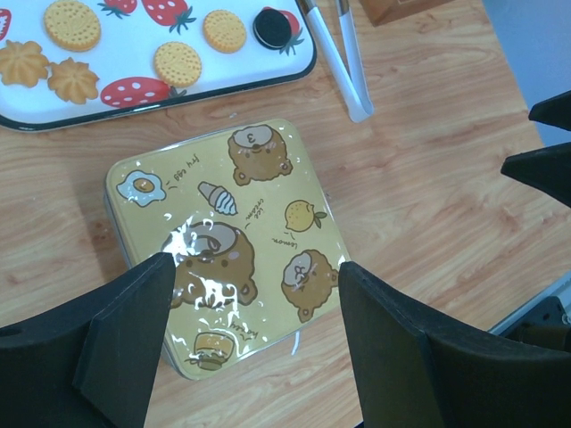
How far ahead of the fingertips is the round cookie at pixel (177, 61), measured along the gripper's pointing direction?
A. 487 mm
B. 834 mm
C. 285 mm
D. 167 mm

C

Does the square yellow bear-printed tin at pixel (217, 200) sit on the left-hand side of the gripper in this picture?
A. No
B. Yes

B

In the direction the gripper is pointing, how far off is the square yellow bear-printed tin?
A. 374 mm
B. 224 mm
C. 135 mm

C

Would a move to the left bring the gripper in line with the flower-shaped cookie at pixel (22, 62)?
A. No
B. Yes

B

Would a 400 mm advance of the TCP along its approach vector fall short of the flower-shaped cookie at pixel (22, 62)?
A. Yes
B. No

B

Within 40 mm, is the end effector aimed at the round cookie at pixel (177, 61)?
A. Yes
B. No

B

